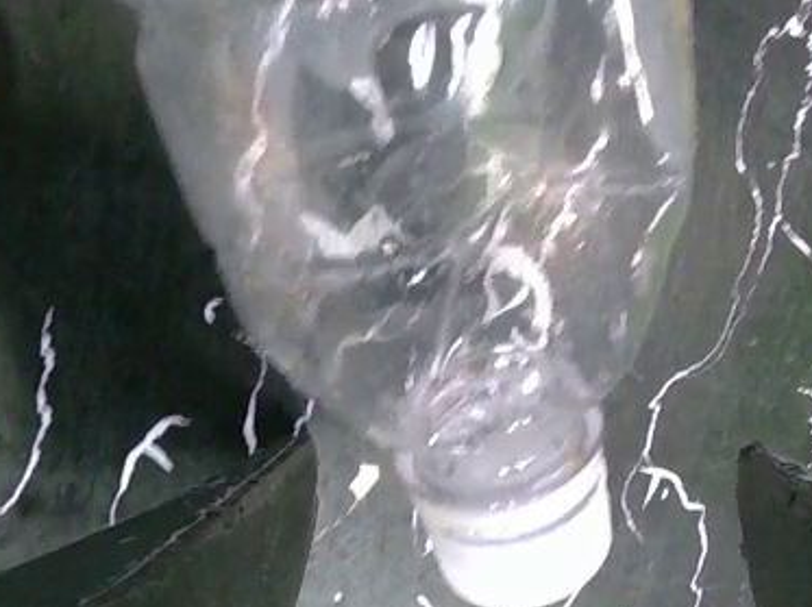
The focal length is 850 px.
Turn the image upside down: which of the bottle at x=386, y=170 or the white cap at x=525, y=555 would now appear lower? the bottle
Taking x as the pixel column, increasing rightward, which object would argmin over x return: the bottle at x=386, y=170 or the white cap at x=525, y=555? the bottle
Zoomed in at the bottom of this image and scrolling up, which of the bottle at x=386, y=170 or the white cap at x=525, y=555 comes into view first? the white cap
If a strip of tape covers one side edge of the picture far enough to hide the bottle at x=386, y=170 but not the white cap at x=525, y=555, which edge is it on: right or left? left
